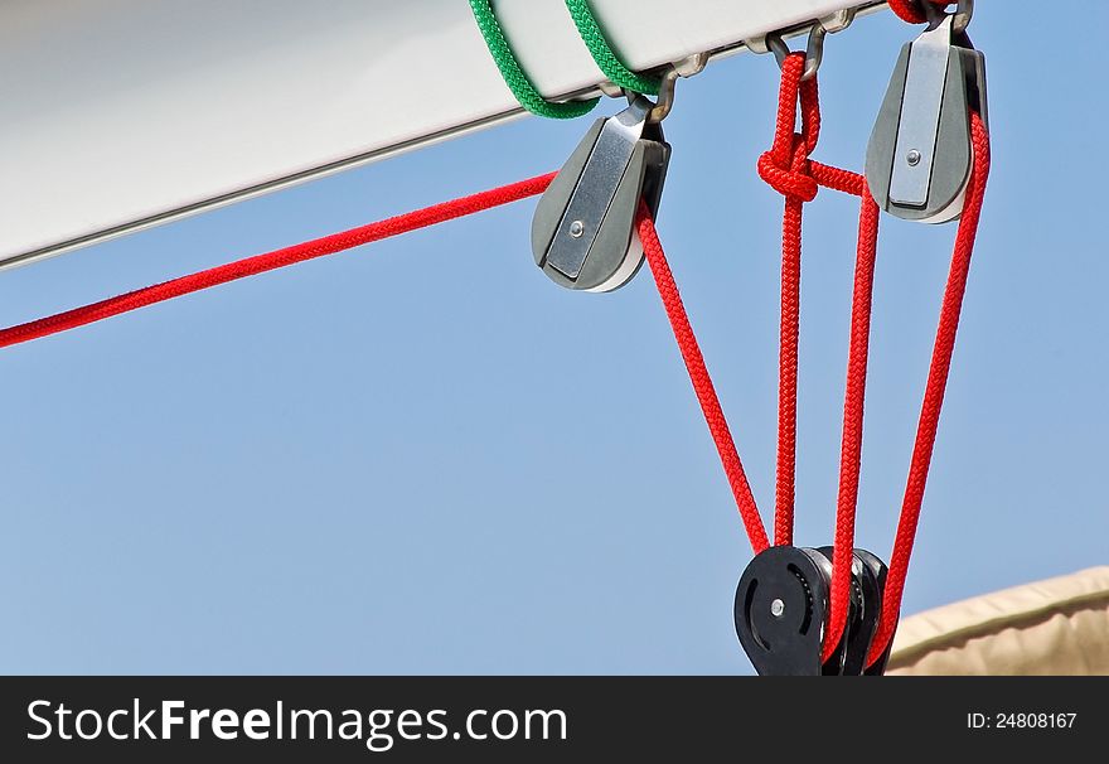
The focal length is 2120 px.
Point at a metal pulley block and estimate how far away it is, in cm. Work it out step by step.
Location: (929, 125)
Edge pixels: (909, 218), (954, 14)
Size in pixels = √((954 - 909)² + (218 - 14)²) = 209 px
Physical size ≈ 10.3 cm
Distance = focal length × physical size / size in pixels = 2120 × 10.3 / 209 = 104.5 cm
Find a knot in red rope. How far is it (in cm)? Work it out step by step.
Location: (792, 140)
Edge pixels: (788, 197), (799, 53)
Size in pixels = √((799 - 788)² + (197 - 53)²) = 144 px
Physical size ≈ 7.5 cm
Distance = focal length × physical size / size in pixels = 2120 × 7.5 / 144 = 110.4 cm
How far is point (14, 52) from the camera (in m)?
1.275
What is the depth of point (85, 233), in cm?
129.1
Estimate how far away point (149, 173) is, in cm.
125.8
